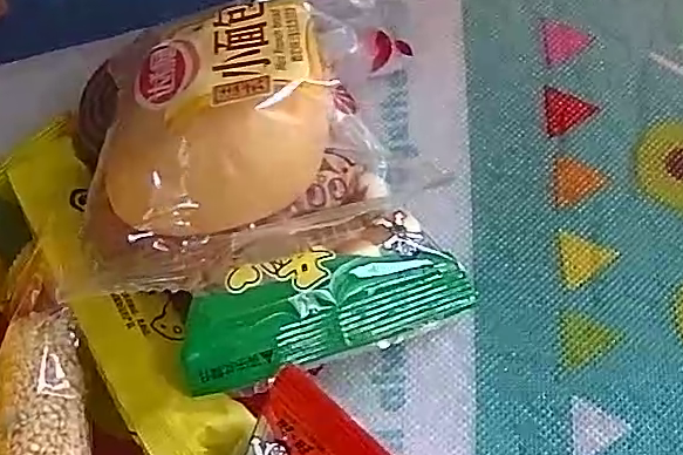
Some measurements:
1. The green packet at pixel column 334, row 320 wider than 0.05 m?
No
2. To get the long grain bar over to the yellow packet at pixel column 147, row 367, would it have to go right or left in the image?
Right
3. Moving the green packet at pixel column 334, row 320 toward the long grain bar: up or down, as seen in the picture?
Down
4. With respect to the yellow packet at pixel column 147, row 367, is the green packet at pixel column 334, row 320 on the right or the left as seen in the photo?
Right
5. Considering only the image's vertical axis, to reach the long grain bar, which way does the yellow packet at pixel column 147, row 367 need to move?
Down
